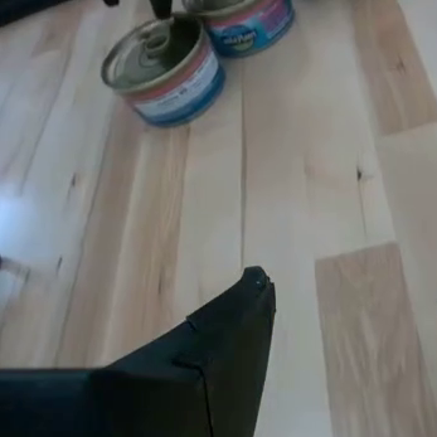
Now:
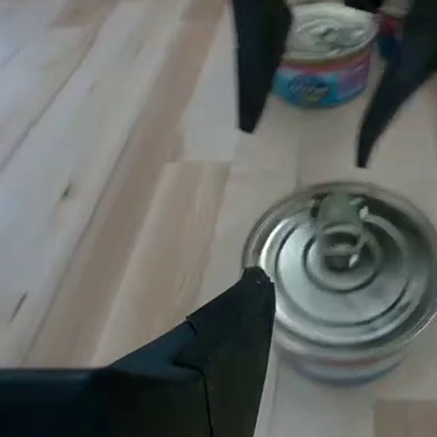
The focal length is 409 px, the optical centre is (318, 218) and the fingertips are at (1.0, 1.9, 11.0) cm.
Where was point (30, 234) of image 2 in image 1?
[56, 217]
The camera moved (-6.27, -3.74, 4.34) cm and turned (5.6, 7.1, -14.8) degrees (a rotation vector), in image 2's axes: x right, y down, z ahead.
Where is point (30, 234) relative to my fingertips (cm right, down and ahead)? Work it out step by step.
Same point in image 1: (56, 217)
Lens distortion: small
With the camera's turn undone = (56, 217) rotated by (-5.6, -7.1, 14.8) degrees = (-16, 178)
Shift in y = 178 - 234 = -56 px
Pixels from centre = 178 - 218 = -40 px
Depth = (focal length * move down - pixels from centre * move ahead) / shift = (409 * (-3.74) - (-40) * 4.34) / (-56) = (-1529.66 - (-173.6)) / (-56) = -1356.06 / (-56) = 24.2 cm
Right of the camera: about -17.2 cm
Down from the camera: about 1.0 cm
From the fingertips = (right, down, depth) - fingertips = (-17.2, 1.0, 24.2) - (1.0, 1.9, 11.0) = (-18.2, -0.9, 13.2) cm
Would the fingertips close on that exact spot? no
